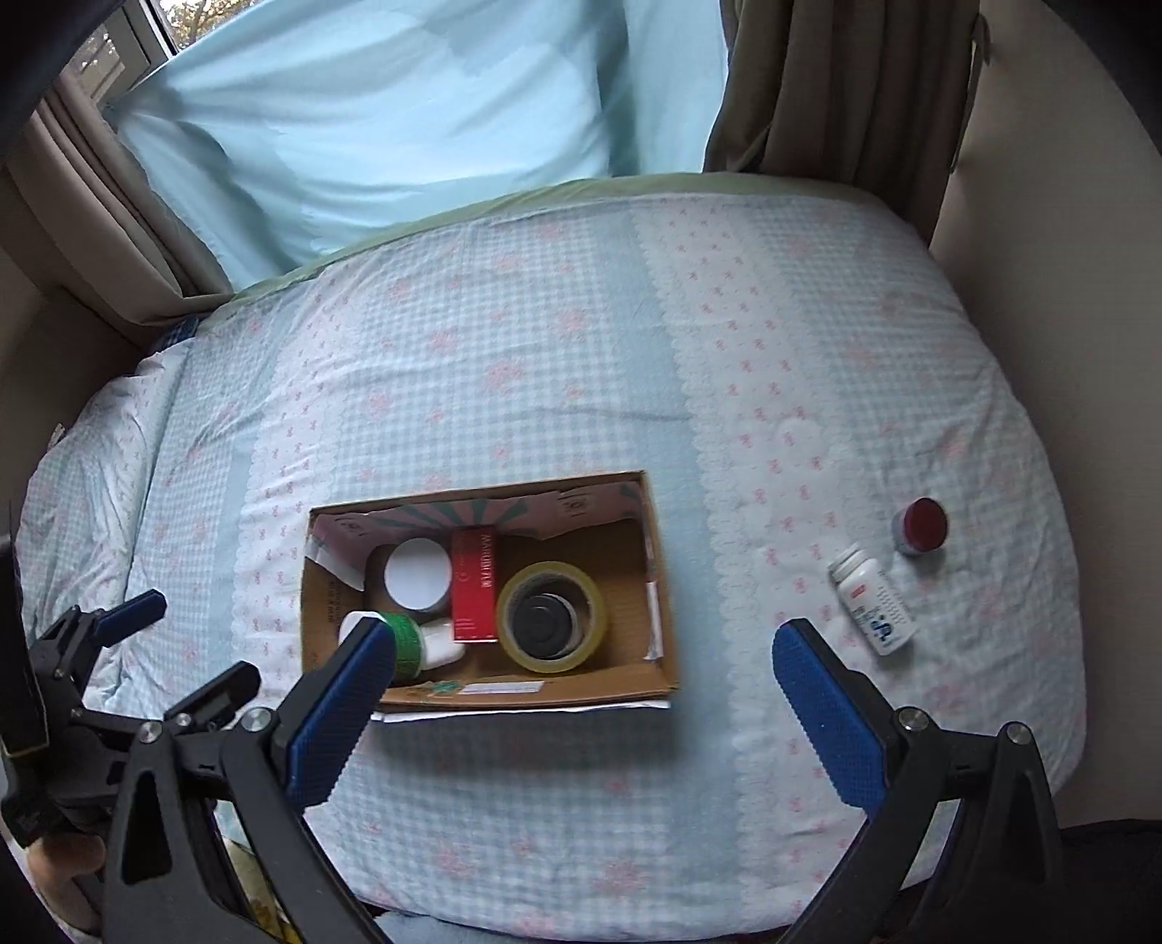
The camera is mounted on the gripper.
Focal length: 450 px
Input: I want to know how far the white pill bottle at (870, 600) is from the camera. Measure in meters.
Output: 0.326m
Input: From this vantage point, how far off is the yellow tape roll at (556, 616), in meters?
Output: 0.357m
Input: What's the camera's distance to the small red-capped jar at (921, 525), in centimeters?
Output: 33.9cm
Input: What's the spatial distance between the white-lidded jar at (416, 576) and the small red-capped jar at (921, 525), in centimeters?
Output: 48.6cm
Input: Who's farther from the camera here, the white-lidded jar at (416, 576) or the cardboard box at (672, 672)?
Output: the white-lidded jar
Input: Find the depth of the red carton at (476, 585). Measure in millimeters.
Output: 382mm
